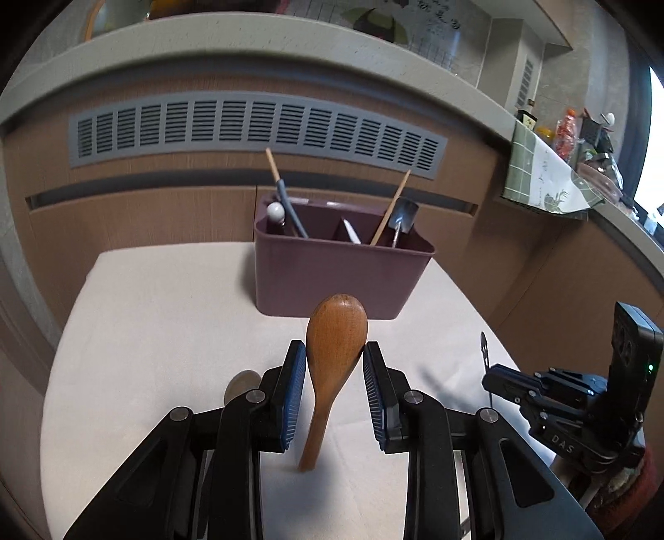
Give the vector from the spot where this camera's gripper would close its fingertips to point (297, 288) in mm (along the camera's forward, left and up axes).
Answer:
(125, 36, 27)

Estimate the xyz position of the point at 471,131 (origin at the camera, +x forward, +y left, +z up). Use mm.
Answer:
(352, -248, 266)

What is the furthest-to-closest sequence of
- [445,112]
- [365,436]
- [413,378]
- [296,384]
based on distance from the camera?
[445,112] → [413,378] → [365,436] → [296,384]

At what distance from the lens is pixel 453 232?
495mm

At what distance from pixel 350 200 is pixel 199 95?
272 millimetres

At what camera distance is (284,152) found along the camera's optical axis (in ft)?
1.00

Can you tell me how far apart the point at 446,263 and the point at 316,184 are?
363 mm

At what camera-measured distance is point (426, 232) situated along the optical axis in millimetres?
472

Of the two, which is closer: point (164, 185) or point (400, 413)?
point (400, 413)

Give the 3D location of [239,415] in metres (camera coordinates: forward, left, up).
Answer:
(0.066, 0.028, -0.041)

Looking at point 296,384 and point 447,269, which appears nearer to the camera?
point 296,384

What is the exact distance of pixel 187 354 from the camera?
0.21 m

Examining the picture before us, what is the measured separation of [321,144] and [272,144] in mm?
68

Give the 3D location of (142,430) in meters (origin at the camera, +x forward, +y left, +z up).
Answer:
(0.141, 0.160, -0.126)

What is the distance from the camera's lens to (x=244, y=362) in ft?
0.74

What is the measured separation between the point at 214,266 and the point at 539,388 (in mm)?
390

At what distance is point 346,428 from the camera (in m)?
0.20

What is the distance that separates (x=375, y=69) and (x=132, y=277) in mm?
414

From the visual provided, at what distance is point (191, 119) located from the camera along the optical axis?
9.21 inches

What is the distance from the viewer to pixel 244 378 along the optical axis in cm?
21.3

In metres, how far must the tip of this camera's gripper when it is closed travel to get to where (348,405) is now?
0.12

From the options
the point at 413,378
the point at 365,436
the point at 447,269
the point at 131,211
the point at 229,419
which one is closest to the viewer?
the point at 229,419

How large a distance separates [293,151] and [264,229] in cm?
13.8

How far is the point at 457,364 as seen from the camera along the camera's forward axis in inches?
10.94

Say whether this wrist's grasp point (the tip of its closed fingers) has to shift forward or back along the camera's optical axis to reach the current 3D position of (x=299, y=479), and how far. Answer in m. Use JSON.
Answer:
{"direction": "forward", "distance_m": 0.022}

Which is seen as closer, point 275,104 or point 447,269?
point 275,104

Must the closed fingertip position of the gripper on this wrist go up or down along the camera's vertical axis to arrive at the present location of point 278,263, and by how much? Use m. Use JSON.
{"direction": "up", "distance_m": 0.051}
